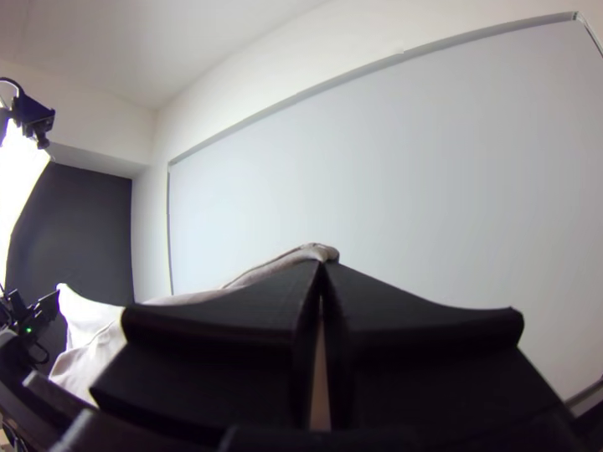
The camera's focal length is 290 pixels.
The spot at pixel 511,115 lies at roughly 519 mm from the camera.
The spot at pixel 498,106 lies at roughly 535 mm from the camera.
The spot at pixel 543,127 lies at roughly 471 mm from the camera.
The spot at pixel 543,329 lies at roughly 472 mm from the camera.
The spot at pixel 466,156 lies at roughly 592 mm from the camera.
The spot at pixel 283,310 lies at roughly 55 mm from the camera.
